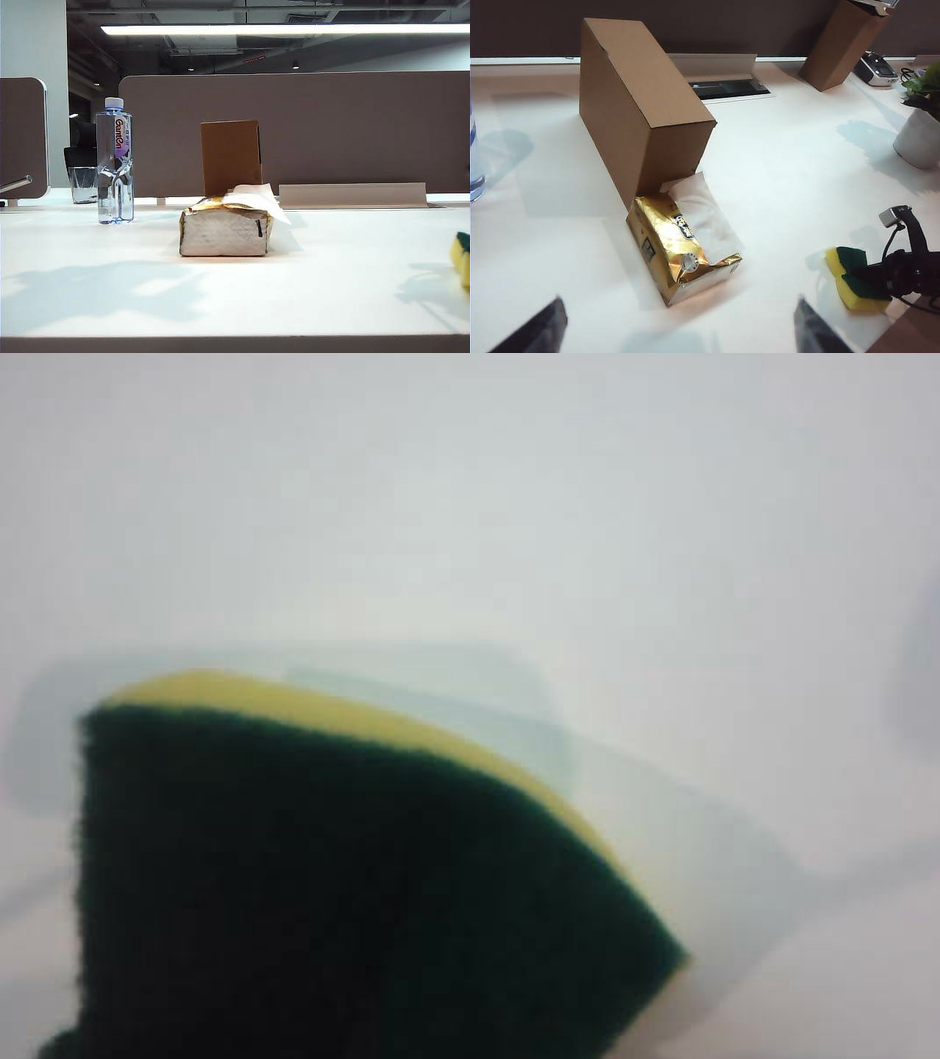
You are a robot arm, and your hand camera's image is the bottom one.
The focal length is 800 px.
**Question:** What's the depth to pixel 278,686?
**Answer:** Its depth is about 11.8 cm.

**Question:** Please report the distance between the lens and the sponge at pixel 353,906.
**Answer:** Somewhere near 8.3 cm.

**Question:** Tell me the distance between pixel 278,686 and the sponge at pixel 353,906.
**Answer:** About 4.6 cm.

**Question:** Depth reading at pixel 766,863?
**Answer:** 10.0 cm, roughly.

